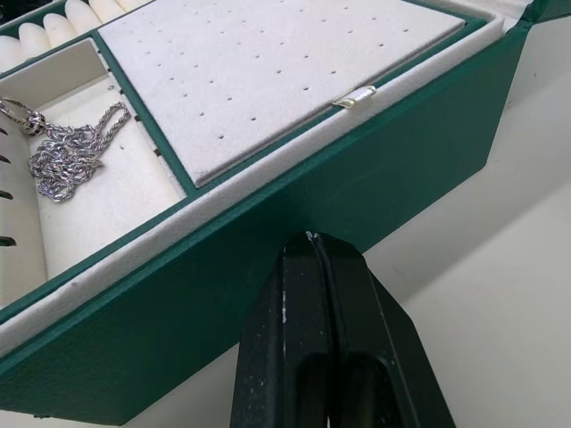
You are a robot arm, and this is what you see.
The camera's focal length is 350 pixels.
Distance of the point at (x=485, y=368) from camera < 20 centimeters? Yes.
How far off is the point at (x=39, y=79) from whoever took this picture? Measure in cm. Close to 18.1 centimeters.
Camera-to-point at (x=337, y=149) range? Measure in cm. Its depth is about 8.4 centimeters.
